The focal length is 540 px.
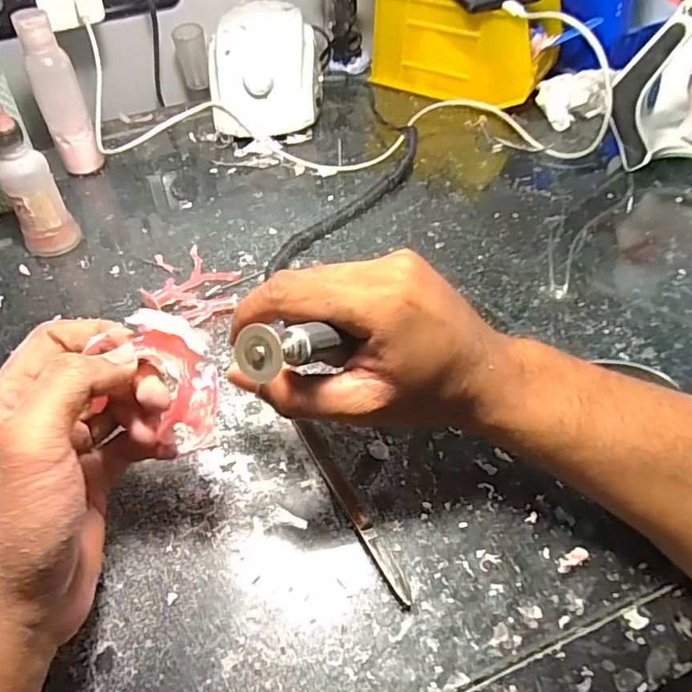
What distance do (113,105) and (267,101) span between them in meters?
0.180

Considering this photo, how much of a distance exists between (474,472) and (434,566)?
0.061m

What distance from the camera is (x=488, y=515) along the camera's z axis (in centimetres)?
29.2

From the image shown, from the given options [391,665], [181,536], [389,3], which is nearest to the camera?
[391,665]

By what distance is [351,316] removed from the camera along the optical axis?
0.227 meters

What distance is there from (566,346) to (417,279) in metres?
0.183

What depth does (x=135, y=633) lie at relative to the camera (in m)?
0.240

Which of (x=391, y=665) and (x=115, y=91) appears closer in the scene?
(x=391, y=665)

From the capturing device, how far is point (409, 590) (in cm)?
26.1

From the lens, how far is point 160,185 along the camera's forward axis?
19.30 inches

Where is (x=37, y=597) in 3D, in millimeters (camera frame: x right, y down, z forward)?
(-110, 90, 175)

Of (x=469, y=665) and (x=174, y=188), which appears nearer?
(x=469, y=665)

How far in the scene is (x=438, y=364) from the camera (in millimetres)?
238

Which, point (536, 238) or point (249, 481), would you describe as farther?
point (536, 238)

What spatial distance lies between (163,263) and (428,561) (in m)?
0.293

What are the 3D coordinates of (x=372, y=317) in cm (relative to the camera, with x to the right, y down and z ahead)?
(1.0, -1.1, 22.6)

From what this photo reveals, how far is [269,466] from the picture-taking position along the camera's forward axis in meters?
0.305

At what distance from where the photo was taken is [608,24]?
1.902 ft

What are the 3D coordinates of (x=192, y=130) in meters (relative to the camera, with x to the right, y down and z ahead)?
(-0.158, -0.217, 0.554)

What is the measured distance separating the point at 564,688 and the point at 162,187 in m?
0.471

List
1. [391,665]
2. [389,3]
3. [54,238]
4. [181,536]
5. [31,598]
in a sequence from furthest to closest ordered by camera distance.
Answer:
[389,3], [54,238], [181,536], [391,665], [31,598]

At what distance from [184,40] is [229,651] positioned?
55.1 cm

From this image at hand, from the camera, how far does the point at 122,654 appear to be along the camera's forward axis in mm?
234
